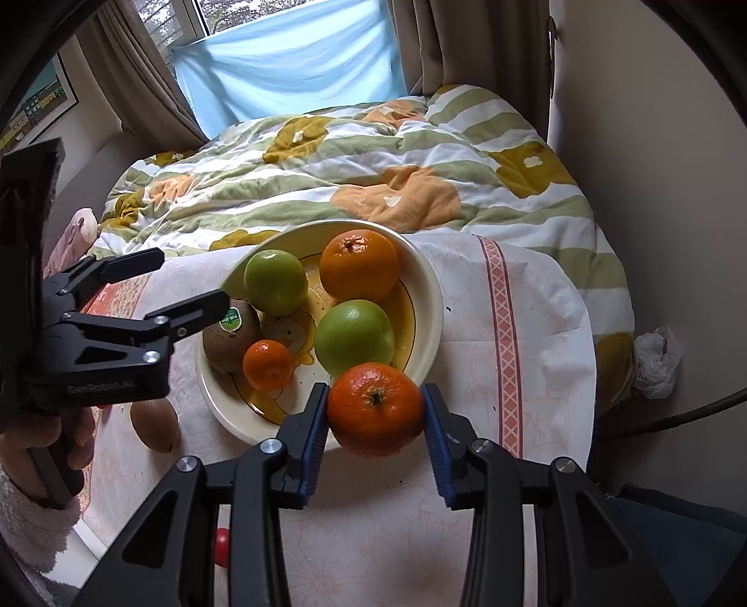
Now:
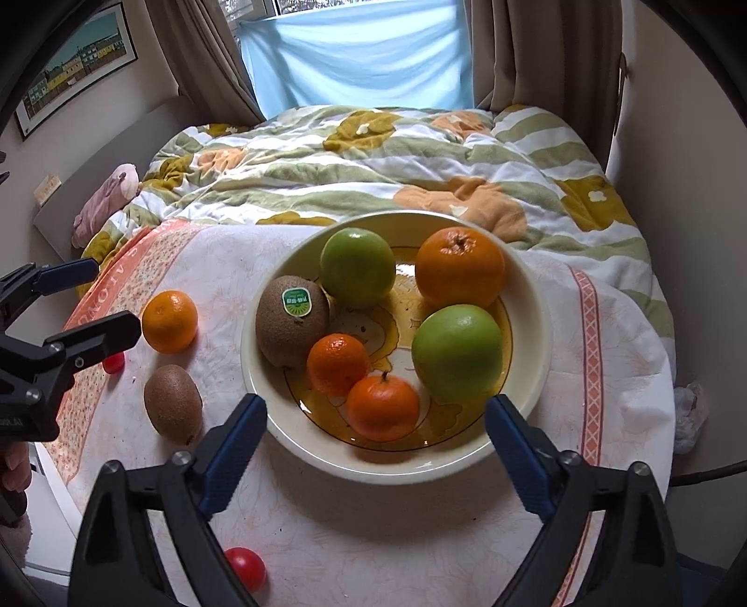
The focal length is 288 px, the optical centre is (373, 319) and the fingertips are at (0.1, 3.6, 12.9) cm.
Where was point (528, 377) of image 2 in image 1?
[421, 355]
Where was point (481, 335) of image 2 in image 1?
[358, 326]
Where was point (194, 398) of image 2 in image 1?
[169, 413]
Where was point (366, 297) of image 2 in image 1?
[283, 305]
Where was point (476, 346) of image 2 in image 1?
[354, 336]
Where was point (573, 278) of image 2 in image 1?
[481, 251]
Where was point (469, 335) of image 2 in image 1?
[348, 327]
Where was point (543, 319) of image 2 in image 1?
[433, 298]
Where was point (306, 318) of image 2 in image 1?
[238, 331]
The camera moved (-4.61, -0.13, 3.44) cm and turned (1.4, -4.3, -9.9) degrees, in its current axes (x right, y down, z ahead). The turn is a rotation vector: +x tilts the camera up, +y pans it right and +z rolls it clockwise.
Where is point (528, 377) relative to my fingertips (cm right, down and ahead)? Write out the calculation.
Match in image 1: (421, 355)
Lens distortion: too large to triangulate
Estimated depth ~ 14.0 cm
Right of the camera ~ 8.5 cm
Down from the camera ~ 3.2 cm
From the fingertips = (right, down, depth) - fingertips = (8.5, 3.2, 14.0) - (0.1, 3.6, 12.9) = (8.4, -0.4, 1.1) cm
If I closed now, would that point be between the fingertips? no
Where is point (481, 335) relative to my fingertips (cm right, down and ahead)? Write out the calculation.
Match in image 1: (358, 326)
Lens distortion: small
With the camera's turn undone = (358, 326) rotated by (-1.4, 4.3, 9.9) degrees = (378, 332)
Disparity in x = 378 - 481 = -103 px
Pixels from centre = 378 - 373 = 5 px
Depth = (focal length * move right - pixels from centre * move ahead) / disparity = (288 * (-4.61) - 5 * 3.44) / (-103) = (-1327.68 - 17.2) / (-103) = -1344.88 / (-103) = 13.1 cm
Right of the camera ~ 5.1 cm
Down from the camera ~ 0.8 cm
From the fingertips = (right, down, depth) - fingertips = (5.1, 0.8, 13.1) - (0.1, 3.6, 12.9) = (5.0, -2.8, 0.2) cm
If I closed now, would that point be between the fingertips? no
